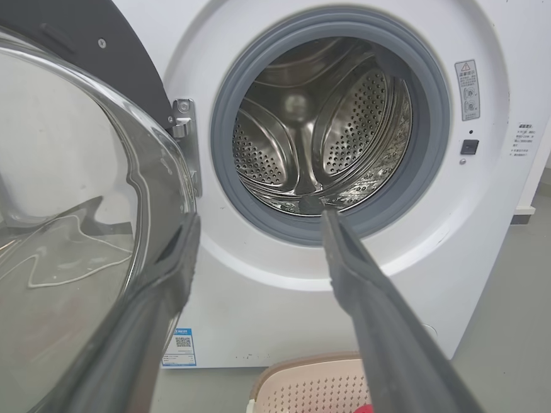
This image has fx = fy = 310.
Operator: Where along the depth axis is the washing machine at x=256, y=311, counting from the camera? Tell me briefly.
Robot: Roughly 0.564 m.
Operator: Is the camera closer to the surface at x=497, y=53 than to the cream perforated laundry basket at x=301, y=381?
Robot: Yes
Operator: Let me know the depth of the surface at x=320, y=5. Tell me briefly.
Robot: The depth is 0.366 m.
Operator: Using depth, how far is the cream perforated laundry basket at x=301, y=381 from the washing machine at x=256, y=311? Tell me briefly.
Robot: I'd say 0.137 m.
Operator: Relative to the camera, is the surface at x=500, y=31 farther off than the surface at x=276, y=272?
Robot: No
Operator: how far the surface at x=500, y=31 from the surface at x=458, y=244
Tell me briefly.
Robot: Approximately 0.314 m.
